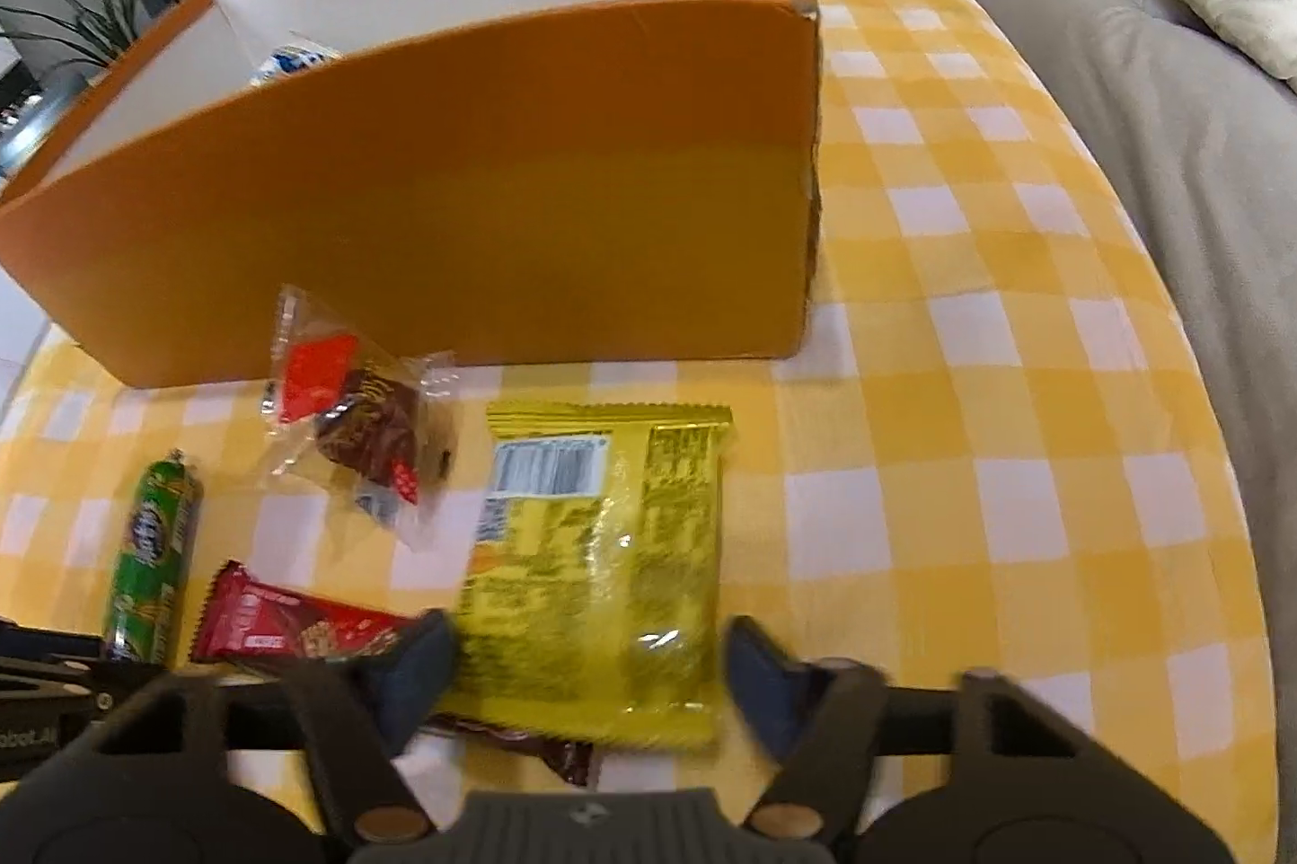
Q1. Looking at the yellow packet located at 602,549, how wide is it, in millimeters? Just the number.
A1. 62

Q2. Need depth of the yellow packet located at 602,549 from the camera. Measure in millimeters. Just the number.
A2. 160

